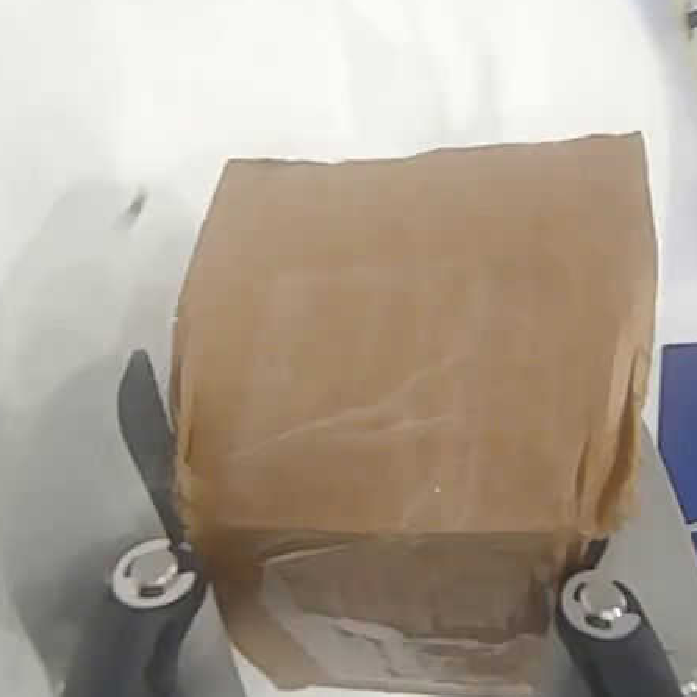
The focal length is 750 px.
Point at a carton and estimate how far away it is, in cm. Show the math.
Pixel: (414, 372)
Opposite edges: (171, 395), (642, 421)
Span in the image = sqrt((642 - 171)^2 + (421 - 395)^2) = 472 px
Actual span: about 7.1 cm
Distance = focal length * actual span / span in the image = 750 * 7.1 / 472 = 11.3 cm
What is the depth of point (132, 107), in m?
0.182
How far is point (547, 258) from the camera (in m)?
0.118
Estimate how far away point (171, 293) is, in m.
0.192
